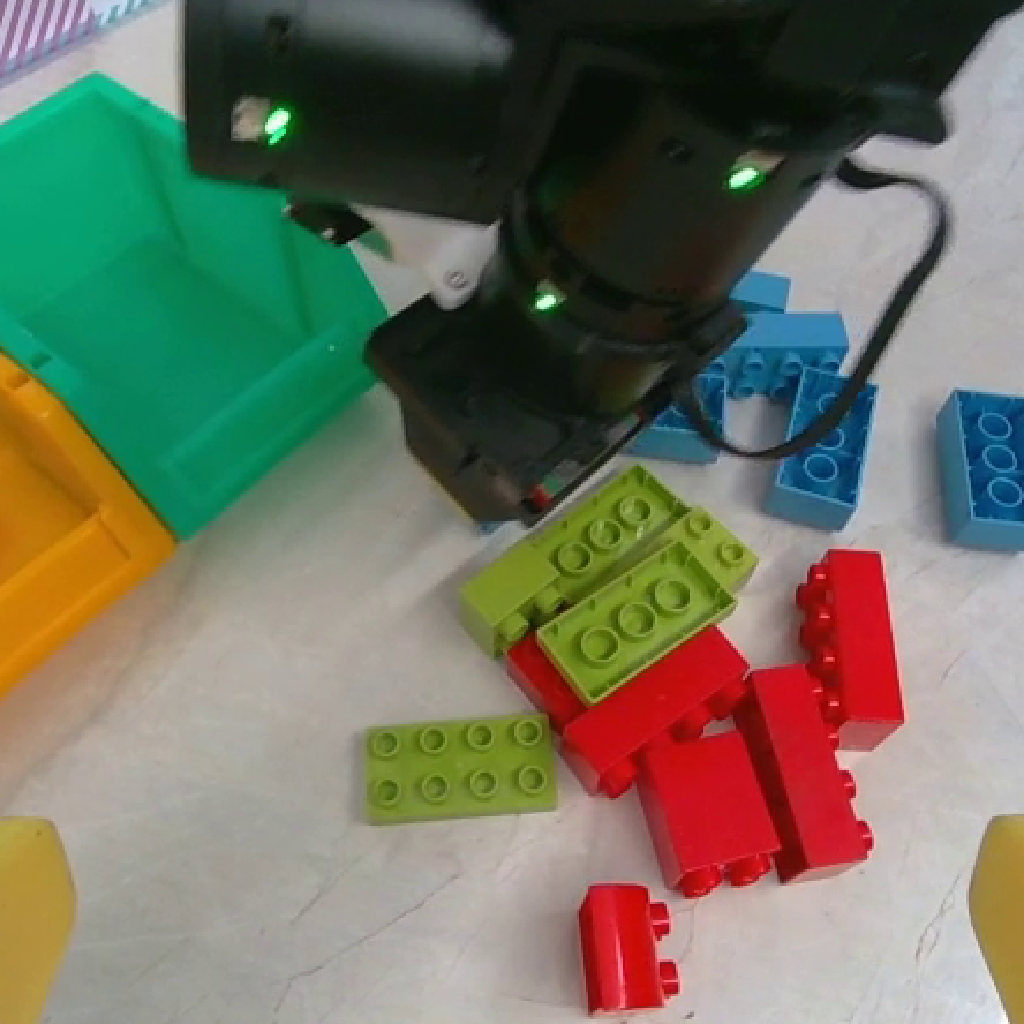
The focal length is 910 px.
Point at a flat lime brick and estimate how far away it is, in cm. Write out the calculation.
Position in the image: (462, 766)
Endpoints: (364, 777), (557, 760)
Span in the image = sqrt((557 - 364)**2 + (777 - 760)**2) = 194 px
True span ~ 6.5 cm
Depth = focal length * true span / span in the image = 910 * 6.5 / 194 = 30.5 cm
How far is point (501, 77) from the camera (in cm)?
15.2
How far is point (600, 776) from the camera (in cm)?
28.5
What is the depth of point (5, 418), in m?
0.333
